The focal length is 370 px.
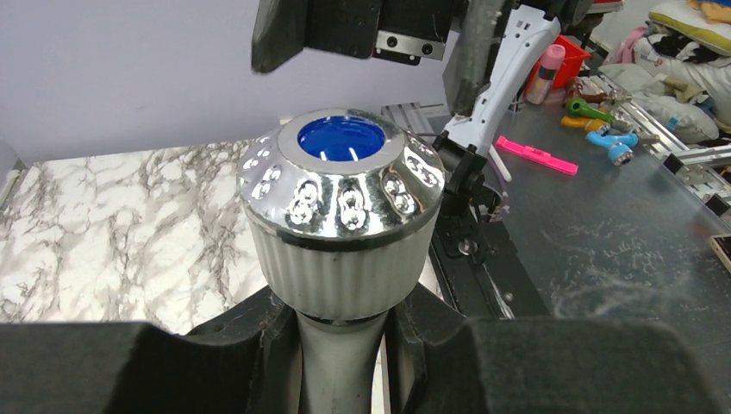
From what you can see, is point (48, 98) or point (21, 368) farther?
point (48, 98)

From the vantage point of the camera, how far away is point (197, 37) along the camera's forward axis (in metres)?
0.66

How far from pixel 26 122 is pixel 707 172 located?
1305 millimetres

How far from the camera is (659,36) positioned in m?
1.92

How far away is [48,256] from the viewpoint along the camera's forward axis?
0.58m

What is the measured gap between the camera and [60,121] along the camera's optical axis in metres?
0.71

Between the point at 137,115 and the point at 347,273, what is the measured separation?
83.7 cm

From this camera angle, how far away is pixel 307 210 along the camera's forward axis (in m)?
0.06

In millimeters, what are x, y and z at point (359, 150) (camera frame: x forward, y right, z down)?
(64, -2, -10)

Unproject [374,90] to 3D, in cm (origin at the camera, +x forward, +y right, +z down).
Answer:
(81.1, 1.2, -26.3)

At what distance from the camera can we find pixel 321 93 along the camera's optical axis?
0.79m

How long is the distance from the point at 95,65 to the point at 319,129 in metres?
0.79

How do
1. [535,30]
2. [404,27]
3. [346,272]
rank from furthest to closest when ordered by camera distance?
[535,30] > [404,27] > [346,272]

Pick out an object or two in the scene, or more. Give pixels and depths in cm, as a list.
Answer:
- stem (338,362): 9.1 cm

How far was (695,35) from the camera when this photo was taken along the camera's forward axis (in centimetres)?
172.6

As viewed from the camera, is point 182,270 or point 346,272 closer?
point 346,272

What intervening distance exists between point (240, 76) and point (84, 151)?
1.207ft

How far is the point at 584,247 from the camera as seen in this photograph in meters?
0.60
